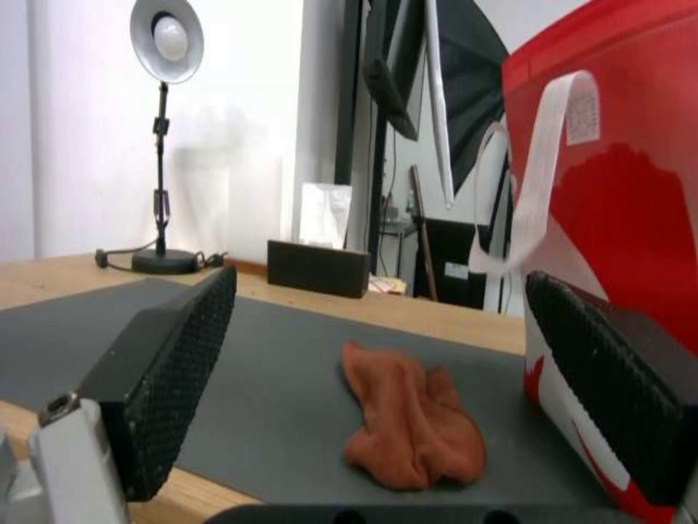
### Measure the straight-line distance from the towel at (411, 422) to point (431, 356). A rough figure will do.
240 mm

### What depth does the camera see the towel at (411, 422) at? A rough figure will do.
304 mm

### depth of point (177, 196)
A rough figure will do.
1020 mm

### How far is point (285, 418) from point (185, 384)? A rough figure will do.
275 mm

